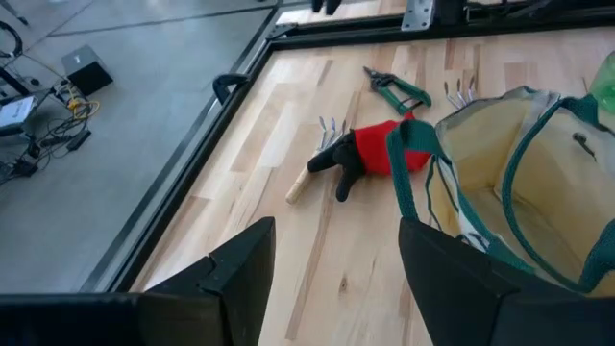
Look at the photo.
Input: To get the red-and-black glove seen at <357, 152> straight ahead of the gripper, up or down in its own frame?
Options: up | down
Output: down
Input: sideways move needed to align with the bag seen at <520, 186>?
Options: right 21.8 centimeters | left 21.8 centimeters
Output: right 21.8 centimeters
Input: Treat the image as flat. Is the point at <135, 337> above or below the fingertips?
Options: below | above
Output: below
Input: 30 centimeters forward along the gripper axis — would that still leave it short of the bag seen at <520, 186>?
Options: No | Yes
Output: No
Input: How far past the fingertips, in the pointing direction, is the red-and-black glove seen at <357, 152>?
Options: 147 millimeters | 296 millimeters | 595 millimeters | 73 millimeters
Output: 296 millimeters
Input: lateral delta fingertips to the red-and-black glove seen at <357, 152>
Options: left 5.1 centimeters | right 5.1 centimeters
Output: right 5.1 centimeters
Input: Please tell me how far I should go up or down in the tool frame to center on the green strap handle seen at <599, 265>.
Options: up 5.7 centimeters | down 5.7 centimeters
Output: down 5.7 centimeters
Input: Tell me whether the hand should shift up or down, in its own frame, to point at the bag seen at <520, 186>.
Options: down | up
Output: down
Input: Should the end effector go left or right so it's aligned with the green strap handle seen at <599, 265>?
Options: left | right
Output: right
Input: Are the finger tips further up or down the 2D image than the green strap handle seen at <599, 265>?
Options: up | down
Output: up
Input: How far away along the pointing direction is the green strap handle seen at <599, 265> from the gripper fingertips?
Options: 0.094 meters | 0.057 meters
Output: 0.057 meters
